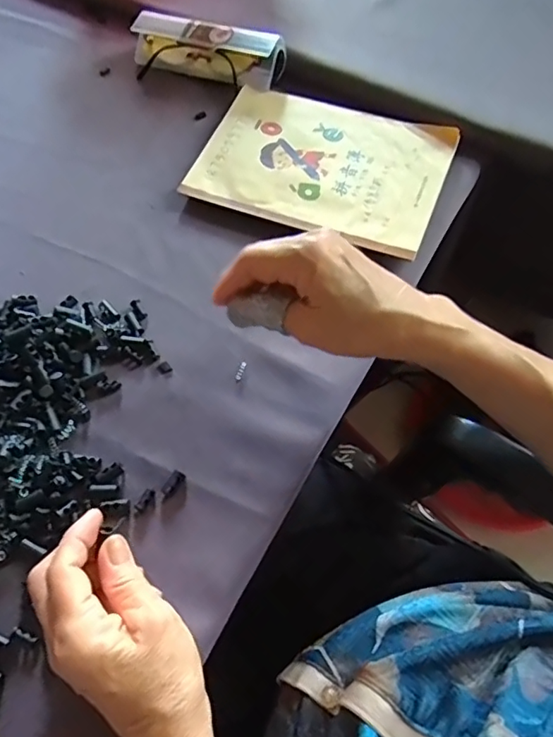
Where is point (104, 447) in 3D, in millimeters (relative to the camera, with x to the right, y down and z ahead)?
(-120, 55, 364)

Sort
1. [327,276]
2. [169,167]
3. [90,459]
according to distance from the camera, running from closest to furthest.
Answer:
[327,276], [90,459], [169,167]

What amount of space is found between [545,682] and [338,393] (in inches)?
7.82

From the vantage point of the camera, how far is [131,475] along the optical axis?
1.163 ft

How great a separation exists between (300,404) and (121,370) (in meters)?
0.135

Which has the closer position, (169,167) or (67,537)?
(67,537)

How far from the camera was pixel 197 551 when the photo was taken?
0.332 meters

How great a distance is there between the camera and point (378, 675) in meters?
0.273

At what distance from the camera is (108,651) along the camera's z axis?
25.3 cm

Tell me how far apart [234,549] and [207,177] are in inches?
12.24

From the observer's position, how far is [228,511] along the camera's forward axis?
0.343 m

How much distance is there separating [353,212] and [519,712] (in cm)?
35.2

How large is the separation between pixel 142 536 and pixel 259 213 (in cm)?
26.9

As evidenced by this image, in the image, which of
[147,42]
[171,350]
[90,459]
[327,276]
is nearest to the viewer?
[327,276]

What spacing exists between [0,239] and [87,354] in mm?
155

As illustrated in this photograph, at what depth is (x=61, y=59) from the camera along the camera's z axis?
55.2 cm

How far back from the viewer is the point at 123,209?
460mm

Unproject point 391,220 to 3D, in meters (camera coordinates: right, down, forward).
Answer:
(0.095, -0.121, 0.429)

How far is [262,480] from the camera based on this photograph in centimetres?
35.1

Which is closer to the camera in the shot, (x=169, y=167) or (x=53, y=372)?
(x=53, y=372)

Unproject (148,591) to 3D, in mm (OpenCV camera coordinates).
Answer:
(-70, 121, 284)

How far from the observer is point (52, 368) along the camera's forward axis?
1.245ft

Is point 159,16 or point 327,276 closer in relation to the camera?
point 327,276
